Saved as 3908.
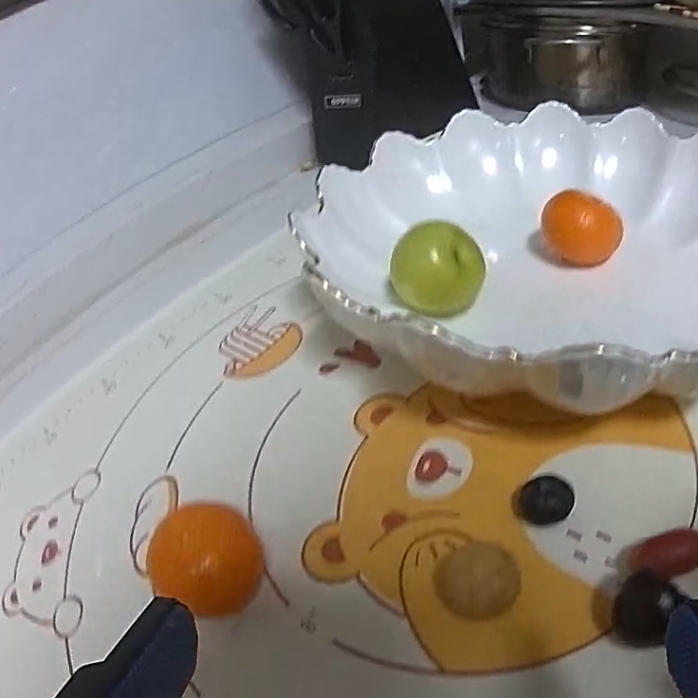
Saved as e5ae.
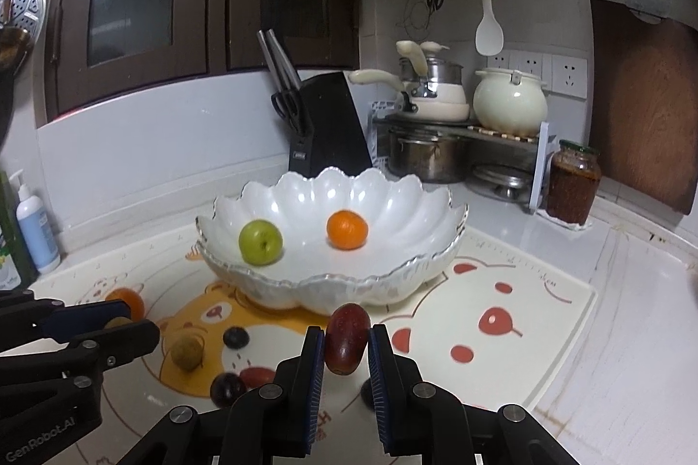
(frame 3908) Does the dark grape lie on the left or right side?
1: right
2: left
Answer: 1
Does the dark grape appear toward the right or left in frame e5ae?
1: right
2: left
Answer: 2
